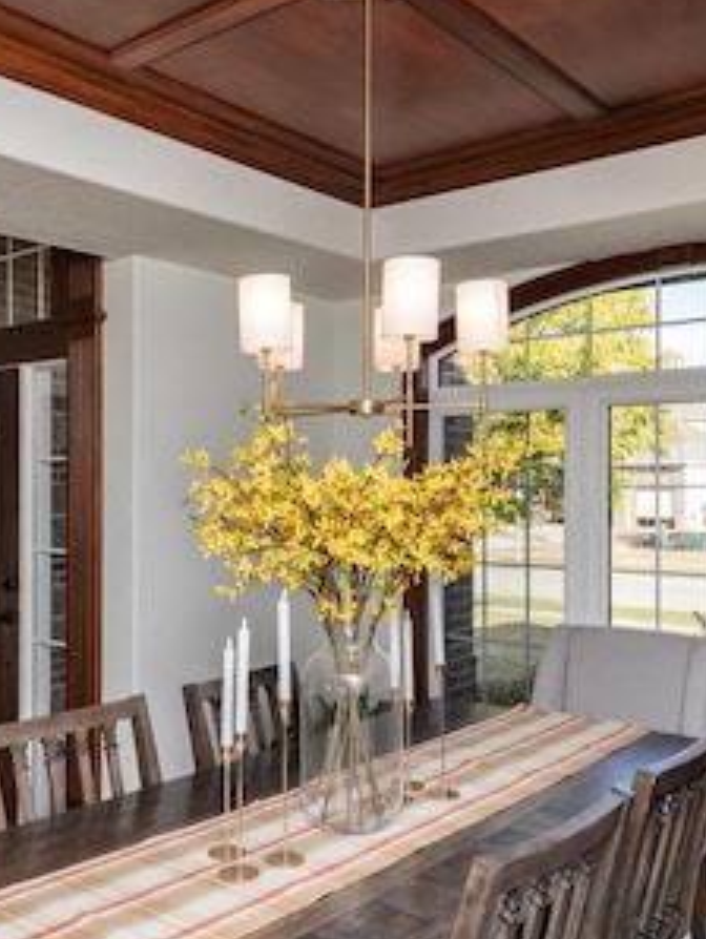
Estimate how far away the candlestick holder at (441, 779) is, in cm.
250.4
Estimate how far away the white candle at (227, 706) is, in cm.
194.0
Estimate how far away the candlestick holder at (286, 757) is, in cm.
205.7
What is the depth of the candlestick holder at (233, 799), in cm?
206.1
